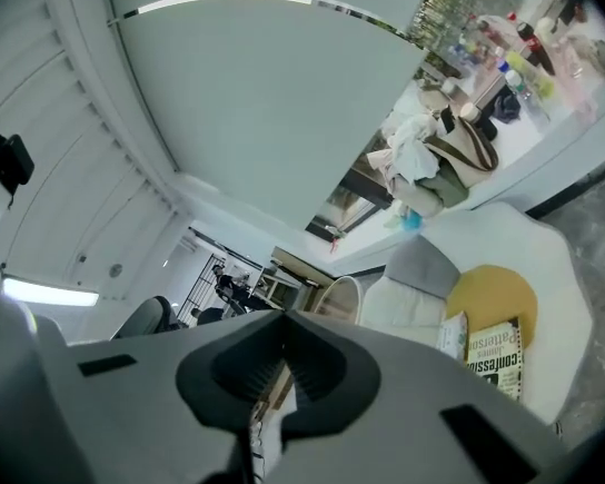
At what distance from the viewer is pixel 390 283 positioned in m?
0.74

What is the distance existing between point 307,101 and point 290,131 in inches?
8.15

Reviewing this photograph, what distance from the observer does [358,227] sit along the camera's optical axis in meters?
1.44

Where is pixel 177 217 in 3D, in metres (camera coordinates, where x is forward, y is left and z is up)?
(2.430, 2.148, 0.396)

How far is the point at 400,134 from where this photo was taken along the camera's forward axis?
53.1 centimetres

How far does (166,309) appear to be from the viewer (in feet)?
0.49

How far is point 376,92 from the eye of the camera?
0.48 meters

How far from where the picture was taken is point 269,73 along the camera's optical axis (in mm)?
543

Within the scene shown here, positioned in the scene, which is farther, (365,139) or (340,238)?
(340,238)

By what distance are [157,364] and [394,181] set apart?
79.3 centimetres

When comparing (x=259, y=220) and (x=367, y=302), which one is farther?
(x=259, y=220)

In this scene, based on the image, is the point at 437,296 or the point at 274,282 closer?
the point at 437,296

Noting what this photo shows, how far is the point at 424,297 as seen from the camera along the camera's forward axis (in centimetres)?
64.0

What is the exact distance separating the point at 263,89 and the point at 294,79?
184 mm

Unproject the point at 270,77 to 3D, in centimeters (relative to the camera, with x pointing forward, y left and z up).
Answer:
(55.7, 13.2, 75.0)

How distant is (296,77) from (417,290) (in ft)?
3.50

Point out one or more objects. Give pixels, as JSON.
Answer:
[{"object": "book", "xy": [494, 357]}]

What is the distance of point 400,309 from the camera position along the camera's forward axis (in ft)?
2.15
